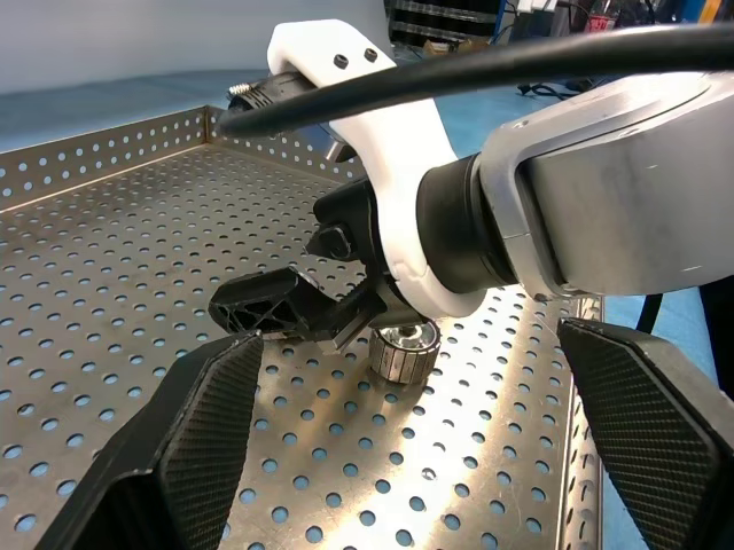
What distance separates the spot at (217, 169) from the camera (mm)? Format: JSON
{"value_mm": 468}
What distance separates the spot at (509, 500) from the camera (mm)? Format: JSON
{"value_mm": 210}
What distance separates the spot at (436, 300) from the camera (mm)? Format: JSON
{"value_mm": 173}
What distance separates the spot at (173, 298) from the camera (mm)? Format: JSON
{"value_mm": 296}
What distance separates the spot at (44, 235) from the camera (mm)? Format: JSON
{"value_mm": 329}
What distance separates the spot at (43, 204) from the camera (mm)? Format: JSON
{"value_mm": 363}
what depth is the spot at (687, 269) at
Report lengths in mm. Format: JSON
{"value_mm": 115}
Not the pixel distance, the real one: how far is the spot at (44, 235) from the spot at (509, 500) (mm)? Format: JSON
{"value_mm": 354}
